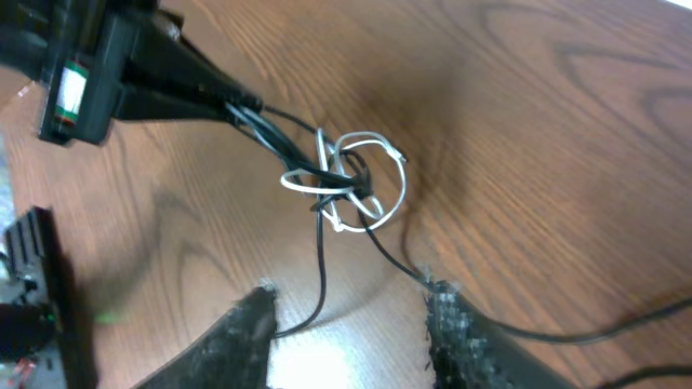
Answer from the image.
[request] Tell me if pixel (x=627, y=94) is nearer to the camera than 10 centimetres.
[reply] no
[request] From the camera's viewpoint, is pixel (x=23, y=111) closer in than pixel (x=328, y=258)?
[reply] no
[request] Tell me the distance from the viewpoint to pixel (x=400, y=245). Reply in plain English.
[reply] The depth is 34 centimetres.
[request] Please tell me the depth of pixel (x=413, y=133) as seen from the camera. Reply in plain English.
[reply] I'd estimate 39 centimetres.
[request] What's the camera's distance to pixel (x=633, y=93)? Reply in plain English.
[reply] That's 33 centimetres.
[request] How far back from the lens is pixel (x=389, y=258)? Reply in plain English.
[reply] About 34 centimetres.
